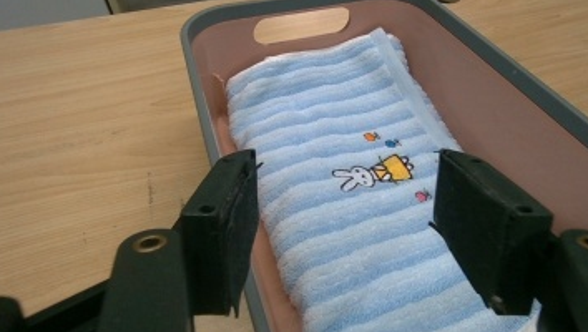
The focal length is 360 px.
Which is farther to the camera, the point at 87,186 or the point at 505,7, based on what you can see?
the point at 505,7

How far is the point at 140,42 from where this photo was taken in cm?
39.4

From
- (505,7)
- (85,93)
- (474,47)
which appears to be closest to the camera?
(474,47)

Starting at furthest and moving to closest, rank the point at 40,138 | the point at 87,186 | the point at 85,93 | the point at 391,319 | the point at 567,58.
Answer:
the point at 567,58 > the point at 85,93 > the point at 40,138 > the point at 87,186 > the point at 391,319

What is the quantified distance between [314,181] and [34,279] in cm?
18.0

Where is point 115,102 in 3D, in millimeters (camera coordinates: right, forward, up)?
(-161, 331, 58)

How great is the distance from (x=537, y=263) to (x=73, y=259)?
0.823ft

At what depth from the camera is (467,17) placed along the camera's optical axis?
1.430 ft

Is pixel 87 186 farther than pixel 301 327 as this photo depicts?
Yes

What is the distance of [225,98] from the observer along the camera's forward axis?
0.301 metres

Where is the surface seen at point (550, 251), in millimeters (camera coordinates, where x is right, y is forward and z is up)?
(49, 66, -16)

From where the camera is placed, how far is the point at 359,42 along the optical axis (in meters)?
0.308

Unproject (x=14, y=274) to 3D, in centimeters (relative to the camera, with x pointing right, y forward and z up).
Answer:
(-17.0, 22.7, -6.6)

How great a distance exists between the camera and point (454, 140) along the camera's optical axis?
27.0 cm

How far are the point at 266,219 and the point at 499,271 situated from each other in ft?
0.561

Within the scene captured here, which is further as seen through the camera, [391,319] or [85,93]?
[85,93]

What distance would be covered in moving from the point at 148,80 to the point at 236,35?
0.121 meters

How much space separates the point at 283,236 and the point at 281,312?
1.68 inches

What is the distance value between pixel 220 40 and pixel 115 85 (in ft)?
0.441

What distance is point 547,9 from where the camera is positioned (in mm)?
453

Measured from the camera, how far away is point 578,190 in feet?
0.631

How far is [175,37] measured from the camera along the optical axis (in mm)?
402

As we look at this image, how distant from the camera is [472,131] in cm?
26.0
